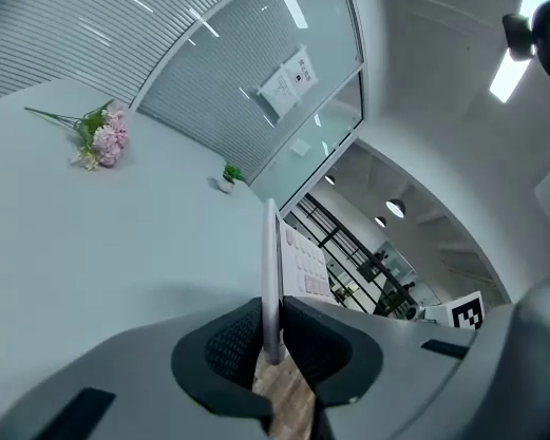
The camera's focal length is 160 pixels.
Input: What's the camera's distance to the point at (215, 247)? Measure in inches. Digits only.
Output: 12
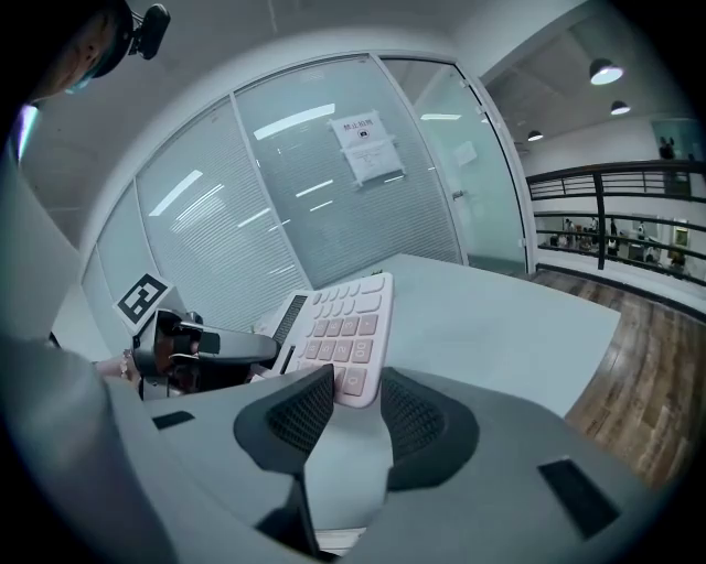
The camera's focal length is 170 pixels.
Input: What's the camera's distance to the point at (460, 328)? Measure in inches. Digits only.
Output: 11
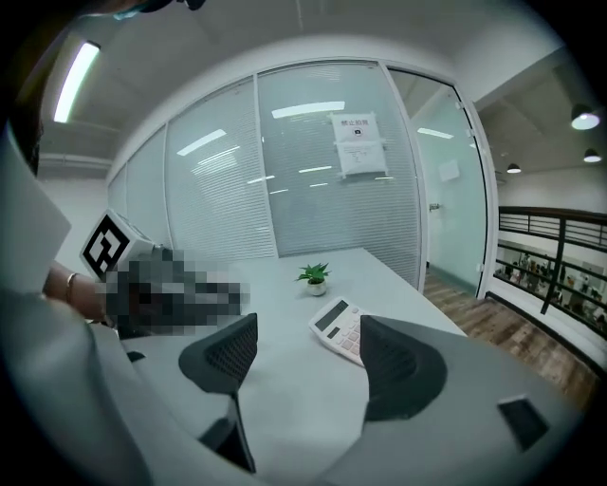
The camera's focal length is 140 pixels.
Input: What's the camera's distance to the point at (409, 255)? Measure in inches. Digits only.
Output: 38
